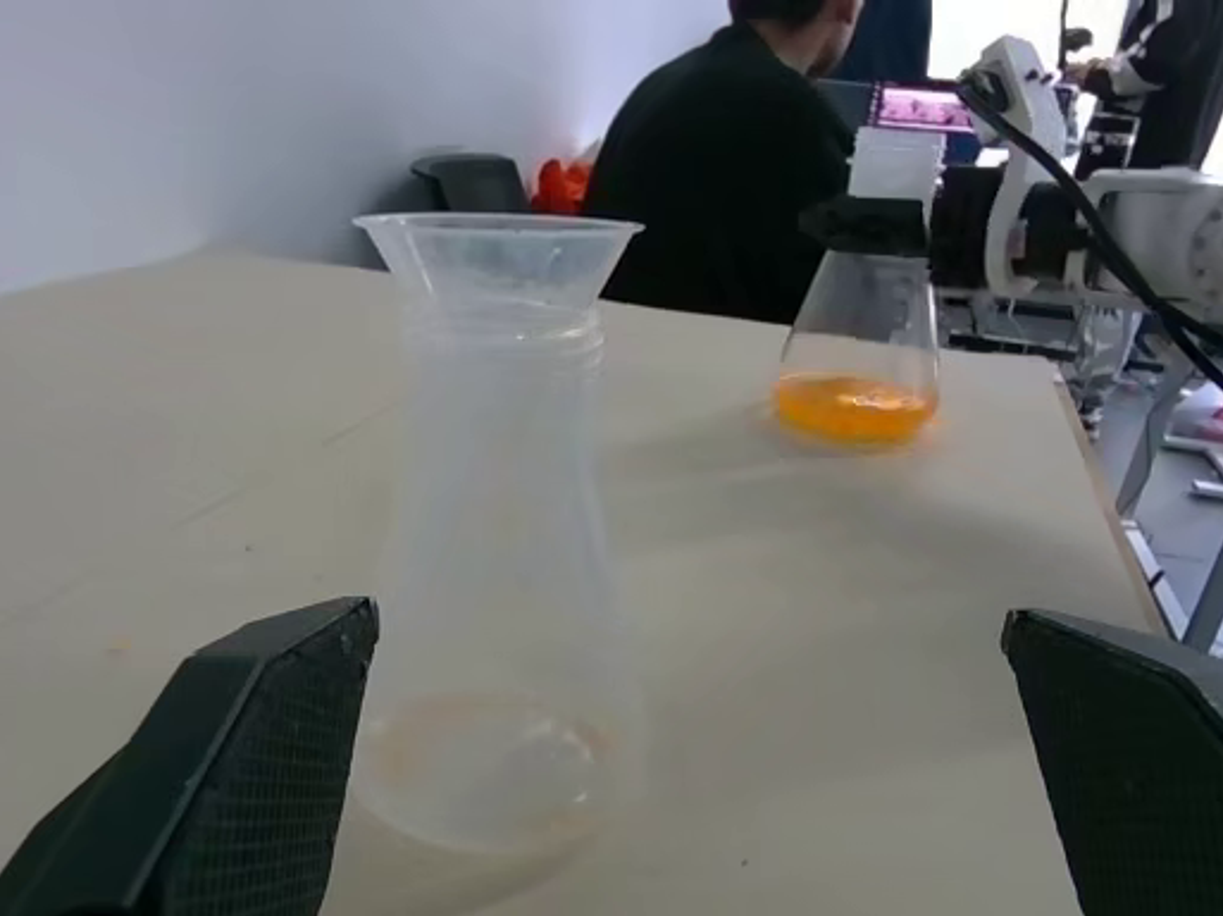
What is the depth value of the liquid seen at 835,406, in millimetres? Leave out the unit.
496
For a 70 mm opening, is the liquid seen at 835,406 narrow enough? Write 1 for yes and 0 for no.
1
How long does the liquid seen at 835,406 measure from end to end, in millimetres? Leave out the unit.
87
